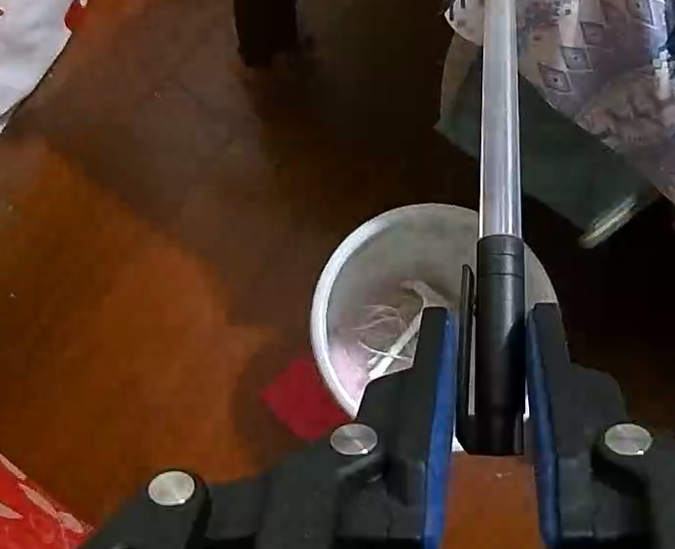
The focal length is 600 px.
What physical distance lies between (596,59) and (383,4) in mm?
479

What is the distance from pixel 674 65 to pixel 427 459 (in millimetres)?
285

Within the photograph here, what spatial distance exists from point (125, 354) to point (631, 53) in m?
0.526

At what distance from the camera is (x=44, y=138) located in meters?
0.631

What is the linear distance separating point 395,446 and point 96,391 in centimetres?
56.2

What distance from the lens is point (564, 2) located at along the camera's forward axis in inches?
10.17

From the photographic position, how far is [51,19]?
610 mm

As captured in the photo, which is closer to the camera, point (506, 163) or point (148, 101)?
point (506, 163)

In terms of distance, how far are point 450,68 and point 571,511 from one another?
59.5cm

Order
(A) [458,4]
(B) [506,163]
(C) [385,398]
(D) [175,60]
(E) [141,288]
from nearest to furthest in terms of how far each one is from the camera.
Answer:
(C) [385,398], (B) [506,163], (A) [458,4], (E) [141,288], (D) [175,60]

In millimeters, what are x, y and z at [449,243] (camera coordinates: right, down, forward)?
(89, -24, 468)

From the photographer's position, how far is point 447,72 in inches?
24.02

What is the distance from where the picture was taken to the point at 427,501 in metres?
0.075

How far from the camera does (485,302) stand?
11.6cm

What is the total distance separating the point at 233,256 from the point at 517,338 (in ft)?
1.706

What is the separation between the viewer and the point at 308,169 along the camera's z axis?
2.093ft

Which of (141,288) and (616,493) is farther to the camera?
(141,288)

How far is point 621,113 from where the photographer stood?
0.980 feet

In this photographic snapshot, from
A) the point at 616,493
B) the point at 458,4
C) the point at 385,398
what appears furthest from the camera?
the point at 458,4

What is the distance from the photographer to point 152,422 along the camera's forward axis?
22.41 inches

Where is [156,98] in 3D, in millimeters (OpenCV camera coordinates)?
(-217, -190, 649)

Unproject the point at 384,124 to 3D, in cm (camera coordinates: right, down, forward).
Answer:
(5.1, -16.7, 65.4)

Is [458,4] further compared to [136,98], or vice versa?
[136,98]
